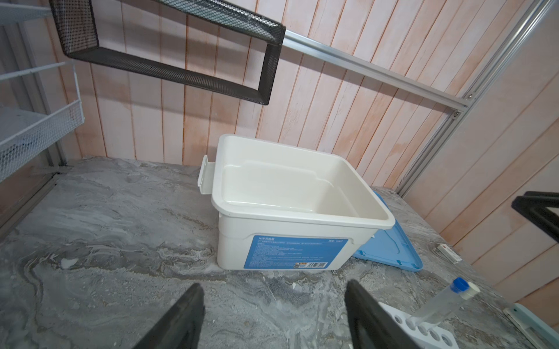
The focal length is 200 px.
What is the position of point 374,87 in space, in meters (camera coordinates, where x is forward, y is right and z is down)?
(0.617, 0.320, -0.271)

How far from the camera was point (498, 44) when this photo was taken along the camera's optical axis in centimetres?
62.0

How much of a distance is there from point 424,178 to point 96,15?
1.11m

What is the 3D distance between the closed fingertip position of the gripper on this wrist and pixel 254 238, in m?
0.23

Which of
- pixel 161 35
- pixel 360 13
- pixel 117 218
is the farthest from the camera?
pixel 360 13

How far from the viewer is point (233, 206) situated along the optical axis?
0.27 m

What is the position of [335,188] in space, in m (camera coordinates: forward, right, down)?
(0.516, 0.163, 0.021)

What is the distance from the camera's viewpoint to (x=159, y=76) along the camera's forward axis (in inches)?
13.28

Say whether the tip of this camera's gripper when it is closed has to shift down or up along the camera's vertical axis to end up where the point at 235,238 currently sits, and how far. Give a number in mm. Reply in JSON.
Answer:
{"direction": "down", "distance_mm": 36}

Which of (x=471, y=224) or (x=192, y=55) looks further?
(x=471, y=224)

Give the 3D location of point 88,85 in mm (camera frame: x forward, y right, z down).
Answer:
(443, -418, -202)

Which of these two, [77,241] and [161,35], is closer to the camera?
[77,241]

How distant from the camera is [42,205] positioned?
0.38 meters

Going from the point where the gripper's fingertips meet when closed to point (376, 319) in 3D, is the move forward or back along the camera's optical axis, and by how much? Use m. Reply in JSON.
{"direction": "back", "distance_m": 0.026}

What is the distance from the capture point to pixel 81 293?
0.949ft

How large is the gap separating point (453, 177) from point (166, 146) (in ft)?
3.26

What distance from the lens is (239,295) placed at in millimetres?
349

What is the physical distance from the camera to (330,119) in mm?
641

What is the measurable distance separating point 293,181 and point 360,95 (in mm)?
352

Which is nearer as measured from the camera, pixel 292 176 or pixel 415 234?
pixel 292 176

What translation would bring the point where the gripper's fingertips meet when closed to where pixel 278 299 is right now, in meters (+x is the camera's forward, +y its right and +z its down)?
(0.268, 0.009, 0.157)

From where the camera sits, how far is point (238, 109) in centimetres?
55.2

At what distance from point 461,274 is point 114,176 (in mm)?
977

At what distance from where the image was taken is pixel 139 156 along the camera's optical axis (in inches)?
21.71

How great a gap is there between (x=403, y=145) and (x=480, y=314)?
529 mm

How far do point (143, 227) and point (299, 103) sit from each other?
496mm

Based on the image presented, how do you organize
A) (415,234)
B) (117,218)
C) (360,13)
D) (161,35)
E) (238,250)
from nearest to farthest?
(238,250) → (117,218) → (161,35) → (360,13) → (415,234)
